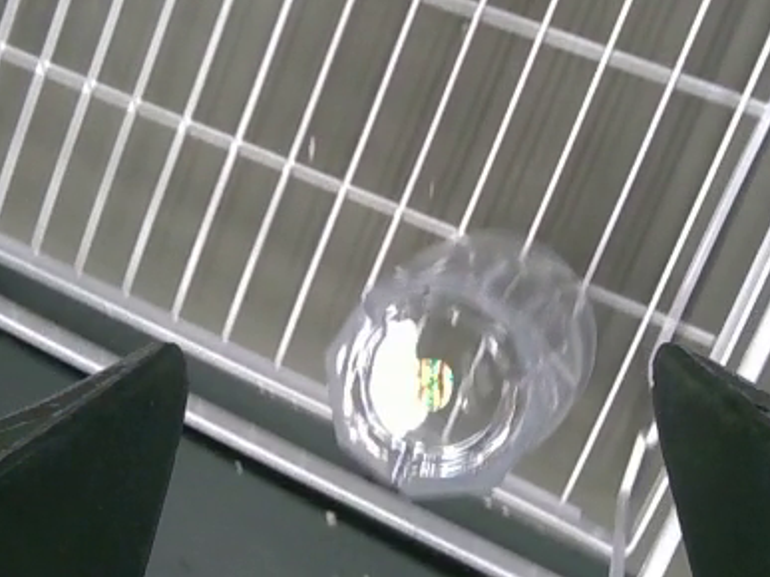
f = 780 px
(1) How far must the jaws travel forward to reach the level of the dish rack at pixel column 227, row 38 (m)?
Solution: 0.240
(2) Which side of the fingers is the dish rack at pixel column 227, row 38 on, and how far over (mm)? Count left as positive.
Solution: +97
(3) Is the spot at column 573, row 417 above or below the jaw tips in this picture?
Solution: below
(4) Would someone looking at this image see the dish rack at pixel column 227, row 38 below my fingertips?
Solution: no
